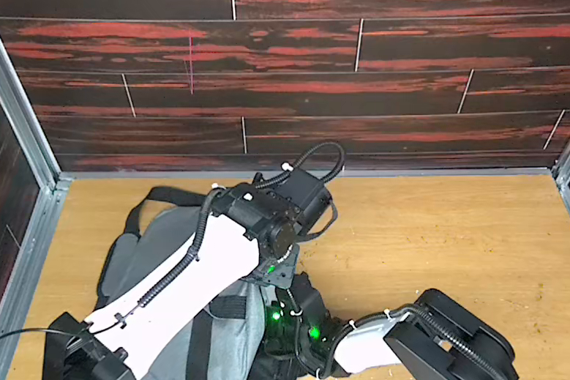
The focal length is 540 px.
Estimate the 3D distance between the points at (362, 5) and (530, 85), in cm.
39.8
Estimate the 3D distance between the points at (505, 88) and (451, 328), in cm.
66.0
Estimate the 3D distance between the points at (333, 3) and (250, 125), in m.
0.32
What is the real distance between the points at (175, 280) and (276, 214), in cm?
12.8
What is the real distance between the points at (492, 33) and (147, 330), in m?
0.83
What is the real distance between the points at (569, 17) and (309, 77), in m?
0.47
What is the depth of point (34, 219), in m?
1.21
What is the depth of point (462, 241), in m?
1.11
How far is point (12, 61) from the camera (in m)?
1.03
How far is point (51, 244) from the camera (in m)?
1.11
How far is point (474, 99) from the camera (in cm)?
109.4
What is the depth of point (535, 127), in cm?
116.4
